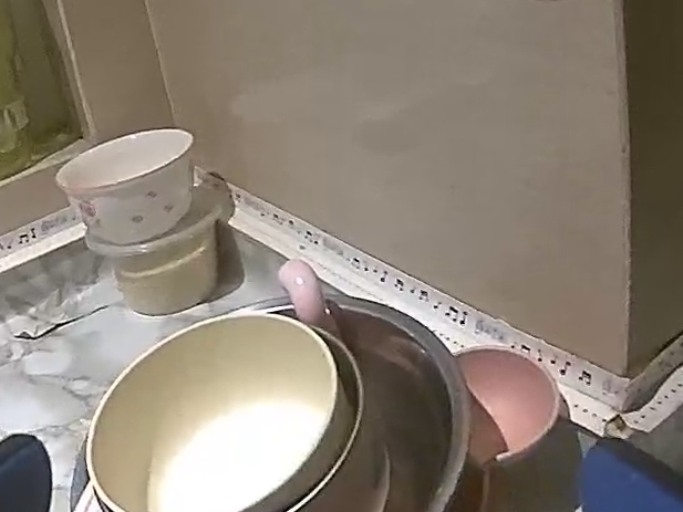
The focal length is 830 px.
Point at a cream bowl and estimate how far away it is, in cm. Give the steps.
Location: (235, 414)
Edge pixels: (95, 490), (337, 369)
Size in the image = √((337 - 95)² + (490 - 369)²) = 271 px
Real size ≈ 11.2 cm
Distance from the camera = focal length · real size / size in the image = 830 · 11.2 / 271 = 34.3 cm
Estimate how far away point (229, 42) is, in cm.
57.8
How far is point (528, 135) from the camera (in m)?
0.361
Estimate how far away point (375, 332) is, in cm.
39.0
